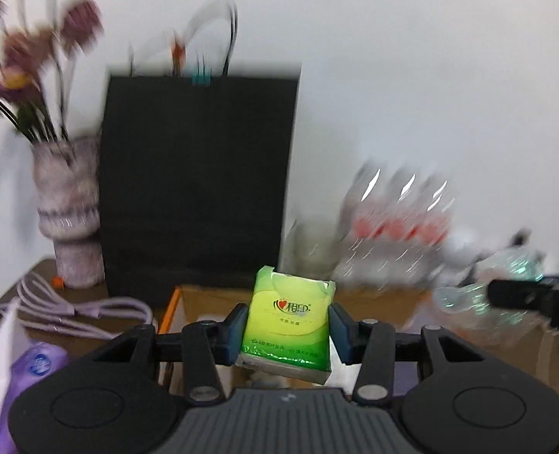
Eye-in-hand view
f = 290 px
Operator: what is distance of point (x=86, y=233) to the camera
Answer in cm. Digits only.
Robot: 36.0
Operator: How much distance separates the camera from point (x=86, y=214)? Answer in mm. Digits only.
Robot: 353
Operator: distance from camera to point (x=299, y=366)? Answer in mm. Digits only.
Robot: 123
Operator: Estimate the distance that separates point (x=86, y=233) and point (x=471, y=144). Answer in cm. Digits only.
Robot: 67.4
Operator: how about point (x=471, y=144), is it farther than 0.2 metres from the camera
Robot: Yes
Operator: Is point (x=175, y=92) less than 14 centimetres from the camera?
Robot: No
